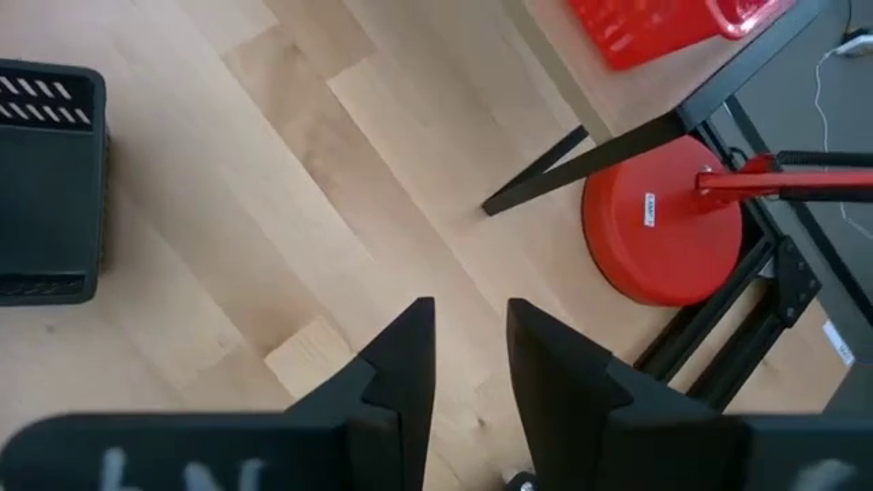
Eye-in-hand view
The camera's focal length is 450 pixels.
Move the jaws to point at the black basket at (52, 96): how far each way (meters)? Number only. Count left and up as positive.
[0.203, 0.049]
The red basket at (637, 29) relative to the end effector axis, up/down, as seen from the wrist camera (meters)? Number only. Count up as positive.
0.075
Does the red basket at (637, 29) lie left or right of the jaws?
right
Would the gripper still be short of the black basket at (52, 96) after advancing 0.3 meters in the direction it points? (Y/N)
N.
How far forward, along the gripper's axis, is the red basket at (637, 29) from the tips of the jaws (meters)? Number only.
0.099
